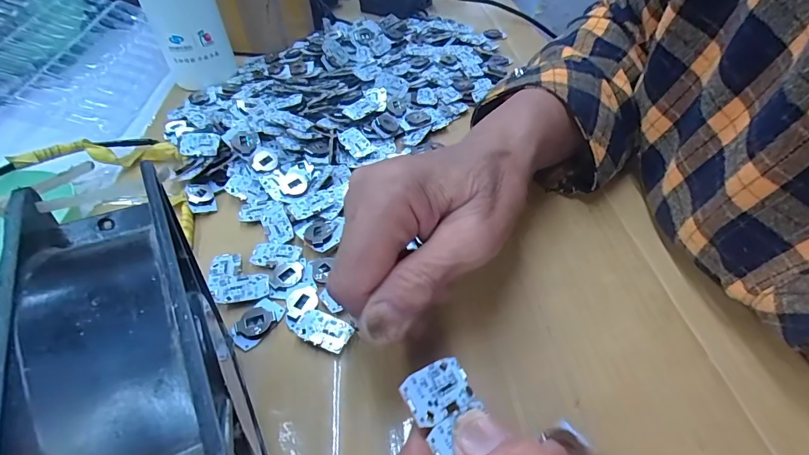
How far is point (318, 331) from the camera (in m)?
0.218
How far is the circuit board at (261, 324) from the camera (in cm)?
22.7
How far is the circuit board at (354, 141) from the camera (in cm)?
32.2
